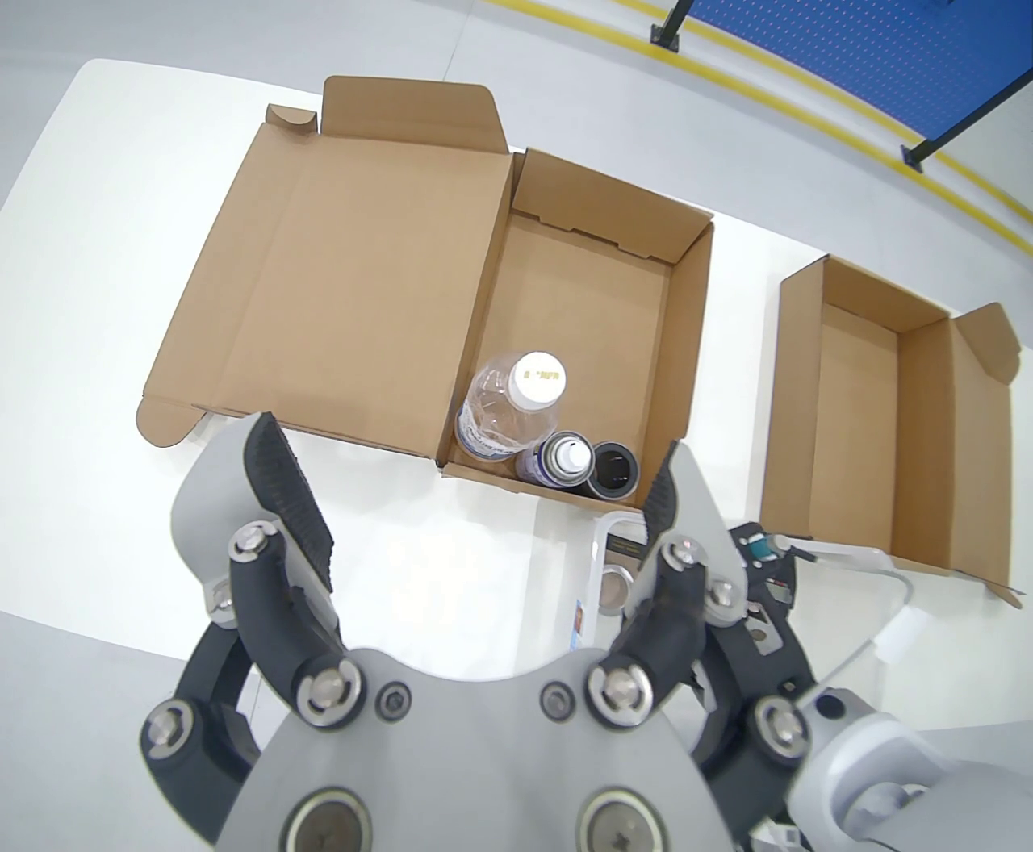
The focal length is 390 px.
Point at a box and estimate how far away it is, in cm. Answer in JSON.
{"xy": [378, 249], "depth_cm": 35.5}
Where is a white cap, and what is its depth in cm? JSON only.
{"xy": [536, 377], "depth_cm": 21.2}
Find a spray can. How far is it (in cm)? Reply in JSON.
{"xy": [565, 460], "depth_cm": 29.8}
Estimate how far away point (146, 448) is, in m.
0.345
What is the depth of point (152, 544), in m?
0.334
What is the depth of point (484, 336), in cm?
40.4
